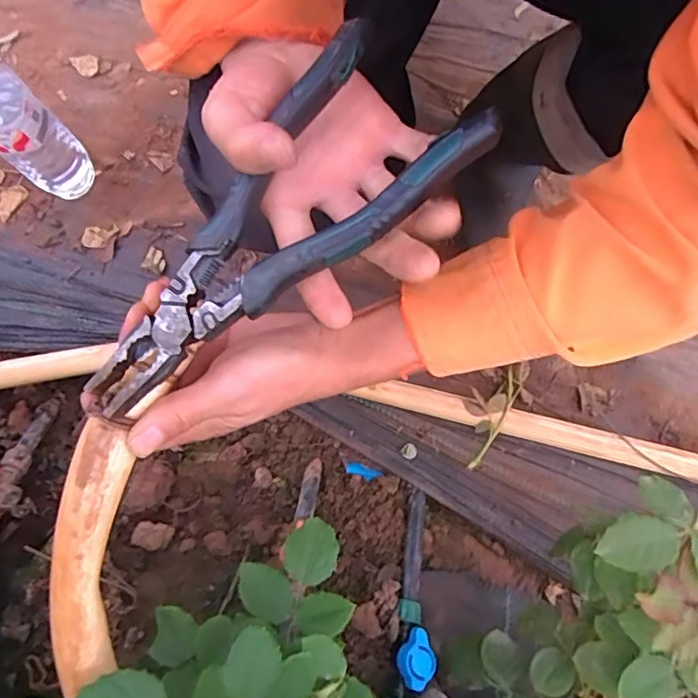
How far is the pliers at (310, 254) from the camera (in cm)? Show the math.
Edge pixels: (361, 54), (84, 389)
Real size across the view ≈ 20.5 cm
Size in the image = √((361 - 84)² + (389 - 54)²) = 435 px
Focal length ≈ 550 px
Distance from the camera = focal length × real size / size in the image = 550 × 20.5 / 435 = 25.9 cm
